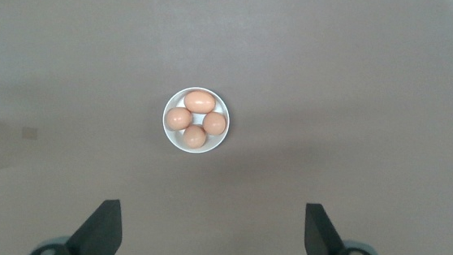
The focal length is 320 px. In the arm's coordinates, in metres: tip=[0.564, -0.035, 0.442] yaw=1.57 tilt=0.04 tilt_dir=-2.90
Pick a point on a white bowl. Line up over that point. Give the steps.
White bowl: pixel (175, 101)
Spot straight below the gripper: (231, 109)
Offset right in the image ≈ -0.103 m
Offset up in the image ≈ 0.019 m
Image right, in the arm's axes = (cos(yaw), sin(yaw)) = (cos(1.57), sin(1.57)) = (0.001, 1.000)
Image up, in the arm's axes = (-sin(yaw), cos(yaw)) = (-1.000, 0.001)
Move = offset right × image right + offset up × image up = -0.103 × (0.001, 1.000) + 0.019 × (-1.000, 0.001) = (-0.019, -0.103) m
New position = tip + move = (0.564, -0.035) + (-0.019, -0.103) = (0.545, -0.138) m
Distance to move = √((-0.019)² + (-0.103)²) = 0.105 m
Already lined up (within 0.02 m)? 0.105 ≥ 0.02, so no
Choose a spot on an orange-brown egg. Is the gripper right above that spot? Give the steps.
Orange-brown egg: pixel (194, 135)
Spot straight below the gripper: (231, 109)
Offset right in the image ≈ -0.066 m
Offset up in the image ≈ -0.039 m
Image right, in the arm's axes = (cos(yaw), sin(yaw)) = (cos(1.57), sin(1.57)) = (0.001, 1.000)
Image up, in the arm's axes = (-sin(yaw), cos(yaw)) = (-1.000, 0.001)
Move = offset right × image right + offset up × image up = -0.066 × (0.001, 1.000) + (-0.039) × (-1.000, 0.001) = (0.039, -0.066) m
New position = tip + move = (0.564, -0.035) + (0.039, -0.066) = (0.603, -0.101) m
Distance to move = √(0.039² + (-0.066)²) = 0.077 m
Lined up (within 0.02 m)? 0.077 ≥ 0.02, so no
